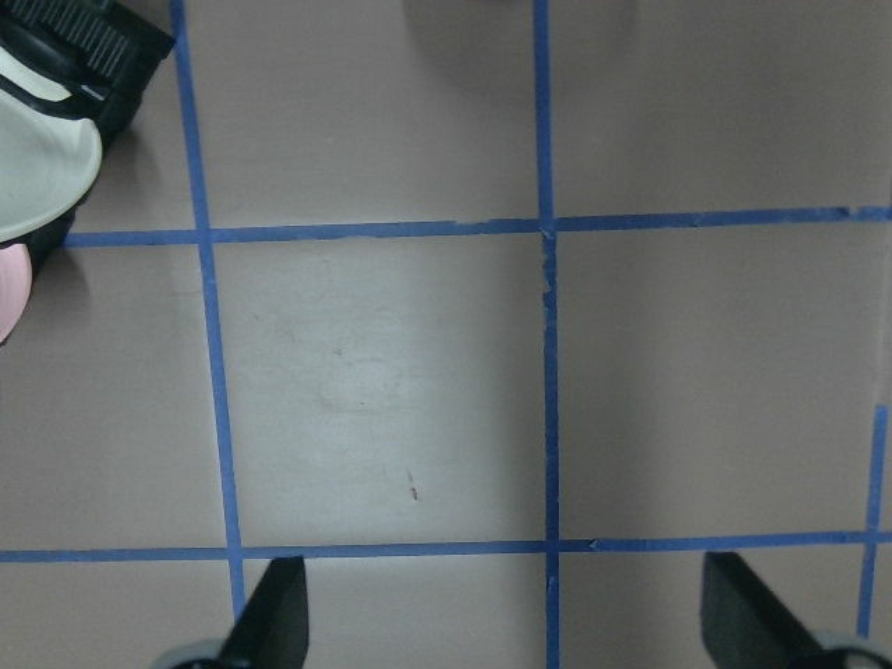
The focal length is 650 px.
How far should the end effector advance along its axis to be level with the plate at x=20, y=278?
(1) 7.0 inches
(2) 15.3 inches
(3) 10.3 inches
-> (3) 10.3 inches
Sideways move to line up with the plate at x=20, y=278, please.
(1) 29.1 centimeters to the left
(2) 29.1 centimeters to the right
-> (1) 29.1 centimeters to the left
